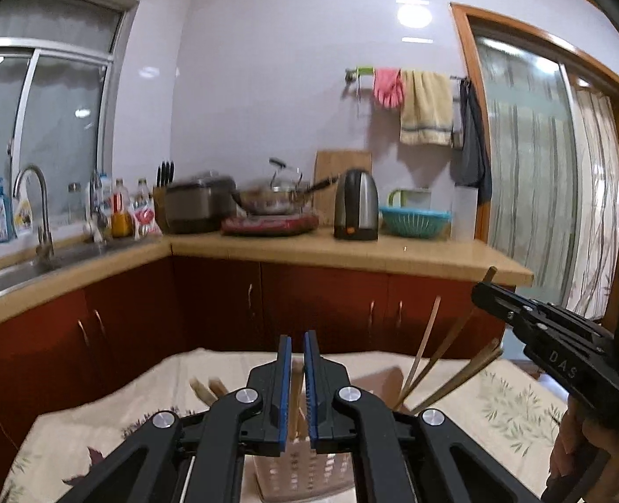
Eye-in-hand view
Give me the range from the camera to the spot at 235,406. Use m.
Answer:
roughly 0.068 m
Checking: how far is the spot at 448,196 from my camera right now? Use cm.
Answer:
roughly 106.8 cm
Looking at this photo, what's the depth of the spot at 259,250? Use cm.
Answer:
roughly 75.0 cm
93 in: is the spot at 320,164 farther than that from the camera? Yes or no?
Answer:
no
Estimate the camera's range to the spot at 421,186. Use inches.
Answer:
roughly 43.3 in
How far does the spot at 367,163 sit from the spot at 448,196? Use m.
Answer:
roughly 0.388 m
